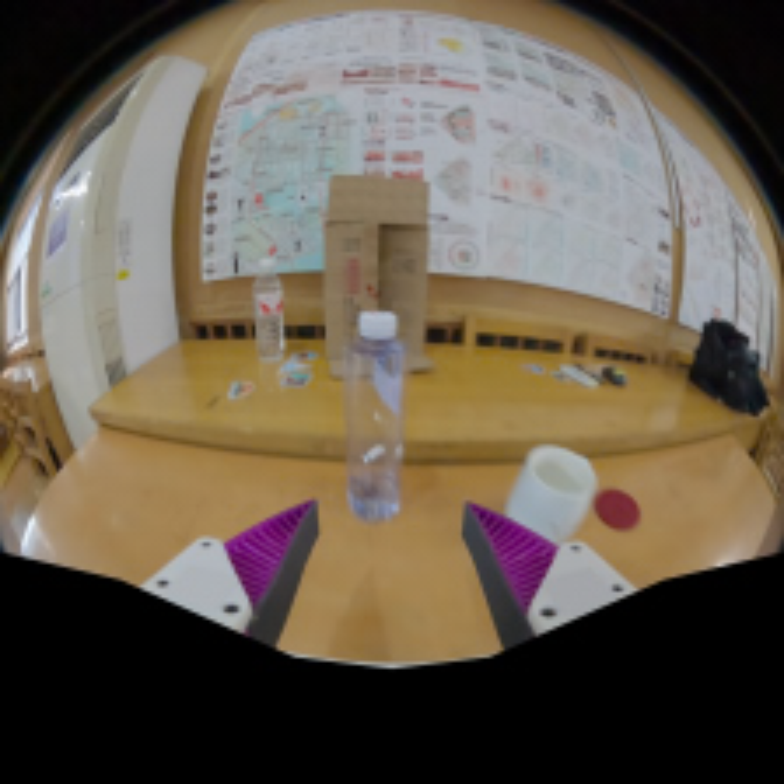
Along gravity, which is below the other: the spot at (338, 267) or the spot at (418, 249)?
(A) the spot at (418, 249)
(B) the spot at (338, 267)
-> B
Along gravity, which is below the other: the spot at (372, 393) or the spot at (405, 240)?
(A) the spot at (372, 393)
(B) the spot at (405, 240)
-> A
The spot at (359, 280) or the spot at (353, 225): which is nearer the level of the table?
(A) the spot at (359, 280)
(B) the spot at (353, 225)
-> A
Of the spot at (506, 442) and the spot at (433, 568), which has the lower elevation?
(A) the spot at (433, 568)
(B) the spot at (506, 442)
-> A
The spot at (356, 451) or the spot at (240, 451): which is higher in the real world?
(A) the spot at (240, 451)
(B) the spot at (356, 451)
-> B
